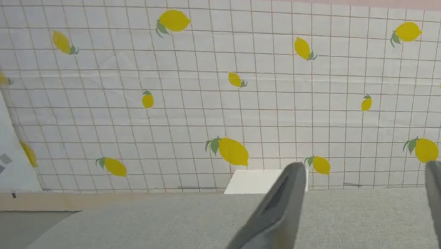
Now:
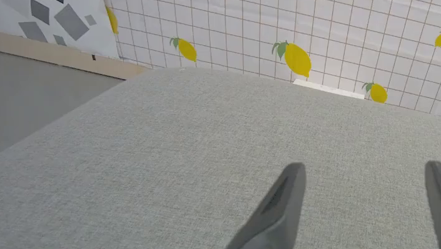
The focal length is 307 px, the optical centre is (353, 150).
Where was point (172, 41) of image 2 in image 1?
[98, 161]
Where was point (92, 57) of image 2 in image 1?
[13, 195]
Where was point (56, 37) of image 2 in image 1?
out of view
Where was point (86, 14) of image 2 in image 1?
[0, 154]
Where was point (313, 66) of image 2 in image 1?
[251, 154]
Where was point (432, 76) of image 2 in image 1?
[367, 137]
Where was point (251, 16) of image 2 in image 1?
[178, 121]
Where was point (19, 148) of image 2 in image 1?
out of view
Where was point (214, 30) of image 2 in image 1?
[141, 142]
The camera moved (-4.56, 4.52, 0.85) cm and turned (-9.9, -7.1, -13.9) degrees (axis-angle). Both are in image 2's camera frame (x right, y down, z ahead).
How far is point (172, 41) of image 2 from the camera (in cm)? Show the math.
In image 1: (98, 161)
Lens distortion: too large to triangulate
Estimated depth ≈ 91.1 cm
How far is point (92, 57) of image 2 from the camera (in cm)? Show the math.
In image 1: (13, 195)
Lens distortion: too large to triangulate
Estimated depth ≈ 97.3 cm
